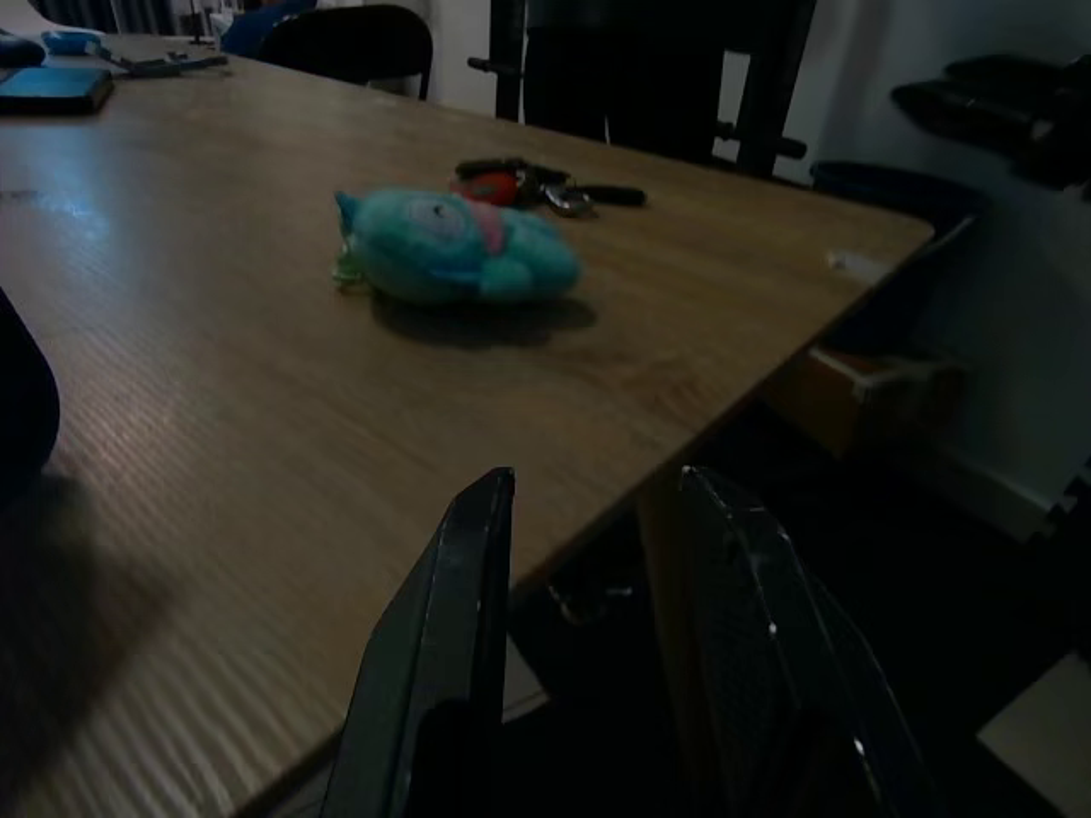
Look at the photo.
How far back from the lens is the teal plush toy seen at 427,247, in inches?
Maybe 11 inches.
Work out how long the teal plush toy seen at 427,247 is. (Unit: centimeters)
It's 10 centimeters long.
